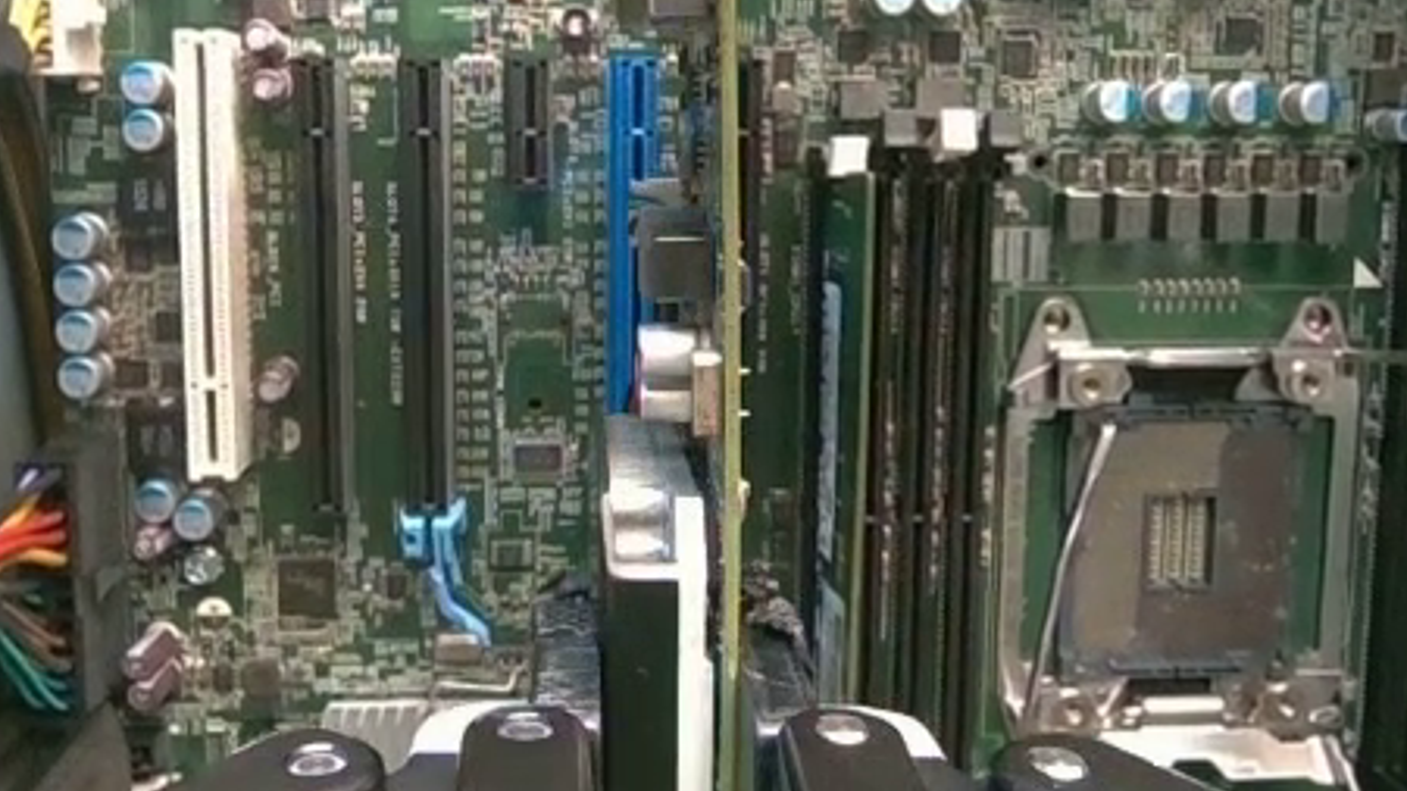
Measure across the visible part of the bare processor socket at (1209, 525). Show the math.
Real span ≈ 7.8 cm
Edges: (1000, 521), (1357, 529)
Span in the image = √((1357 - 1000)² + (529 - 521)²) = 357 px
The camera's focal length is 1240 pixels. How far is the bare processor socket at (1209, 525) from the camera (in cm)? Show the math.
Distance from the camera = focal length × real span / span in the image = 1240 × 7.8 / 357 = 27.1 cm
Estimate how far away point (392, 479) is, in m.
0.252
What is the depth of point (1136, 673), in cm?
25.9
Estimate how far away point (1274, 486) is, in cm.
25.8
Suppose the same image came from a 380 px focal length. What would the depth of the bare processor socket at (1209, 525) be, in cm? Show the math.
Distance from the camera = focal length × real span / span in the image = 380 × 7.8 / 357 = 8.3 cm
